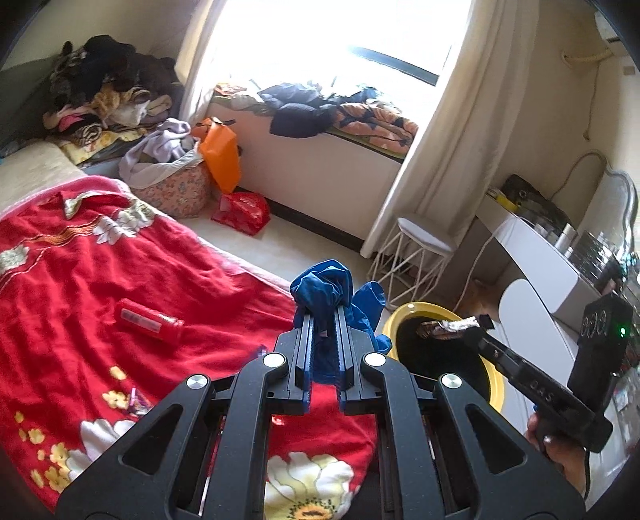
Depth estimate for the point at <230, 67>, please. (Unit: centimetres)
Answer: 149.2
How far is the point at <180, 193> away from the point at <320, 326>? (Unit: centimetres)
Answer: 138.3
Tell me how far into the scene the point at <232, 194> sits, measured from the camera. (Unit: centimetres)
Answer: 145.4
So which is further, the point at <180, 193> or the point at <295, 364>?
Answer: point at <180, 193>
